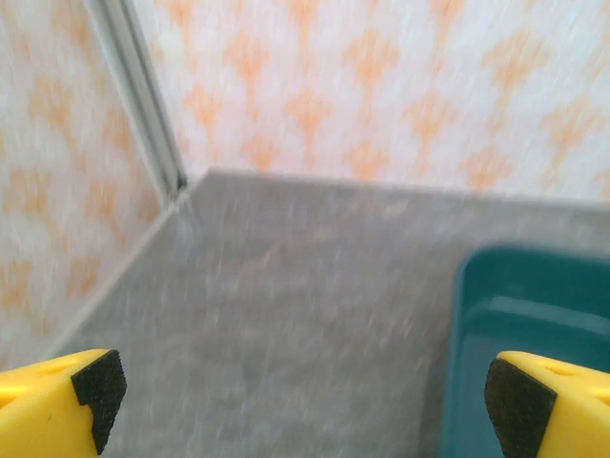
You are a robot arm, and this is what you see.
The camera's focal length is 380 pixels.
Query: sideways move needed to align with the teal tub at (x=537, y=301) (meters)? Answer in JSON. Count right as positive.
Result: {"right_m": 0.200}
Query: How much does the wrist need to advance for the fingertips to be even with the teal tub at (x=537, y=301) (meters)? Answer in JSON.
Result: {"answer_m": 0.196}
